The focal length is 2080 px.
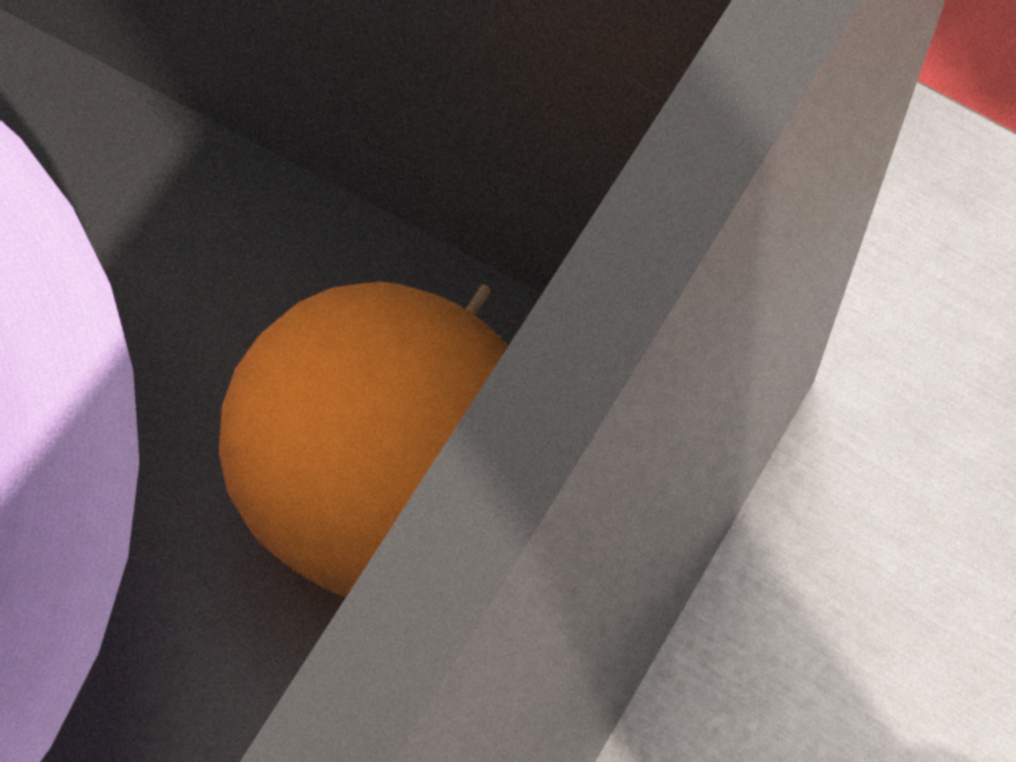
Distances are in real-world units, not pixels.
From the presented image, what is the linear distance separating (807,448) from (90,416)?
0.16 m

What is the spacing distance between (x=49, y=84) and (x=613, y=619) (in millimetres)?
235

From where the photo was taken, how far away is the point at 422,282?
1.566 feet

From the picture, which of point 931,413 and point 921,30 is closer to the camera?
point 921,30

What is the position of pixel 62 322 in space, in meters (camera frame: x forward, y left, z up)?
(0.402, 0.086, 0.011)

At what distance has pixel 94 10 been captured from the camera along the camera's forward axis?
478 millimetres

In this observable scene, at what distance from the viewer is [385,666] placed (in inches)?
8.53

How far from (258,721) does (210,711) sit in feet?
0.03

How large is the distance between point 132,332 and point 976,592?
19.7cm

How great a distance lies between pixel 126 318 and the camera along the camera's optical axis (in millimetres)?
473

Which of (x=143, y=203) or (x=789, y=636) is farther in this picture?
(x=143, y=203)

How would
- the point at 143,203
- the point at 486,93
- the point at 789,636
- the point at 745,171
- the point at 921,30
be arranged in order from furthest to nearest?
the point at 143,203
the point at 789,636
the point at 486,93
the point at 921,30
the point at 745,171

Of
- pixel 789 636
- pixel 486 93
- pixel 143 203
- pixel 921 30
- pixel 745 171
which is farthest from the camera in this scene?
pixel 143 203

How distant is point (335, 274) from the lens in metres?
0.48

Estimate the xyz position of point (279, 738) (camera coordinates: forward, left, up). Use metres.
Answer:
(0.214, 0.024, -0.037)

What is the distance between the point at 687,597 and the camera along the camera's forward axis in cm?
44.3

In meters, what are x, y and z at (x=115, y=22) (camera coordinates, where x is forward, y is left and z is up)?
(0.477, 0.090, 0.082)

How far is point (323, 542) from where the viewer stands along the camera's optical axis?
0.40 meters

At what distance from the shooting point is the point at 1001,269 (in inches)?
19.00

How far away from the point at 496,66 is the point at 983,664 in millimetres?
166

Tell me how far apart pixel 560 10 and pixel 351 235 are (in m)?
0.12

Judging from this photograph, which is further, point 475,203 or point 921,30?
point 475,203

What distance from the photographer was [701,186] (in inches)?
9.45
